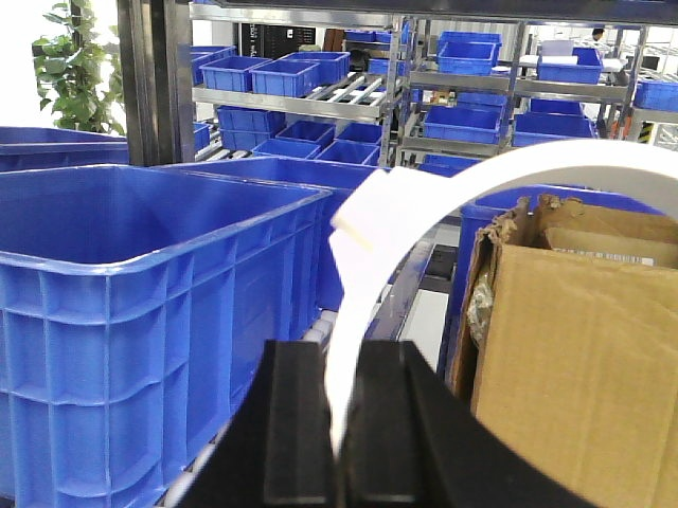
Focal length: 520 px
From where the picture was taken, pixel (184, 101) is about 39.2 inches away.
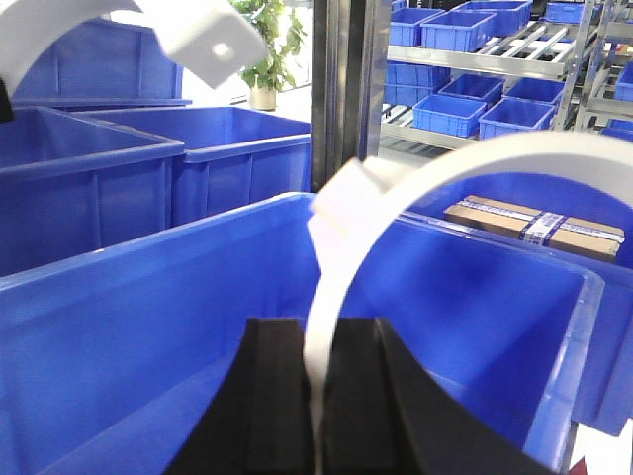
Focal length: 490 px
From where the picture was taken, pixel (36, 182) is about 20.7 inches away.
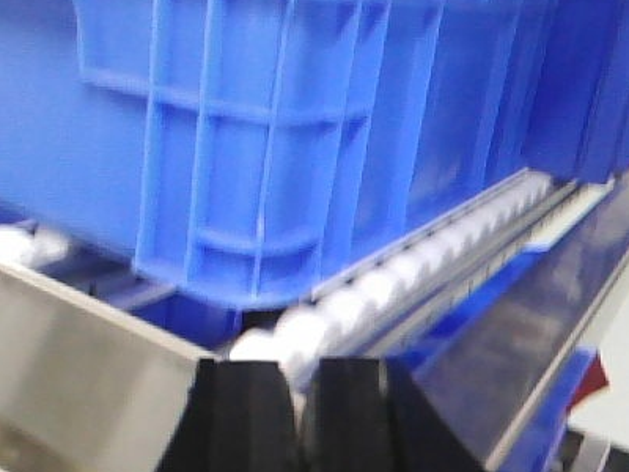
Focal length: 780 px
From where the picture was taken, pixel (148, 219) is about 13.3 inches away.
